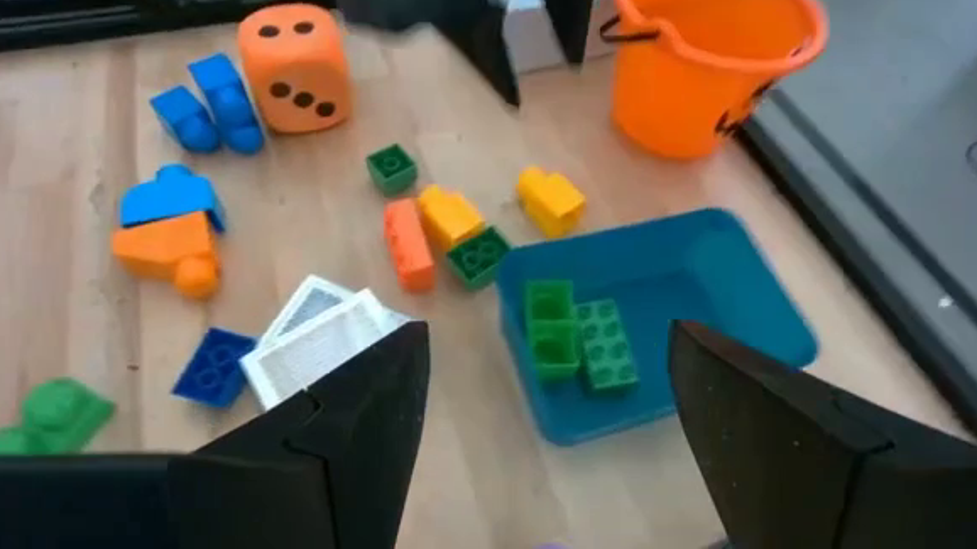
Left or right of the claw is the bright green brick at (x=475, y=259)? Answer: left
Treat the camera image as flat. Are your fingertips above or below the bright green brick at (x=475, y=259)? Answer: below
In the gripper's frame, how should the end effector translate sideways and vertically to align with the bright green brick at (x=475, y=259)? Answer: left: 1.0 inches, down: 3.8 inches
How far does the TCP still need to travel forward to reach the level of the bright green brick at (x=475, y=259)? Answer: about 11.3 inches
